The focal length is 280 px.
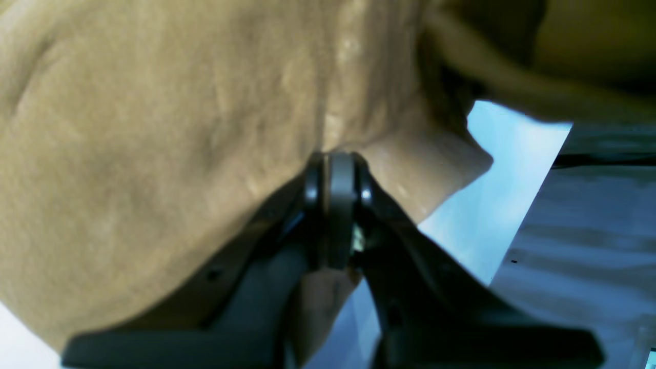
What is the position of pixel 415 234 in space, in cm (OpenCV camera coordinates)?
(2.2, 1.3, 7.6)

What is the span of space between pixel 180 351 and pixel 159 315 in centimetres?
1.7

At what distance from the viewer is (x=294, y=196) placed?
95 millimetres

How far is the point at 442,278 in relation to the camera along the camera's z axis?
2.42 inches

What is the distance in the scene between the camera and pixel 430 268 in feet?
0.211

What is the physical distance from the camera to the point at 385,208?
89 millimetres

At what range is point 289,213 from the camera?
0.088 metres

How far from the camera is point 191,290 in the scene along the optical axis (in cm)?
5.8

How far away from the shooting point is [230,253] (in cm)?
7.0

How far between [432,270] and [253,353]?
0.042m

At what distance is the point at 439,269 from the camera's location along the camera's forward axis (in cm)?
6.4

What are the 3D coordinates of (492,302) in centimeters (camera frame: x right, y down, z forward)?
(3.3, 2.4, 5.7)

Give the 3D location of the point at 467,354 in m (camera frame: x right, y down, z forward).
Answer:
(0.019, 0.024, 0.039)

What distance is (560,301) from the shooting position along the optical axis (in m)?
1.332
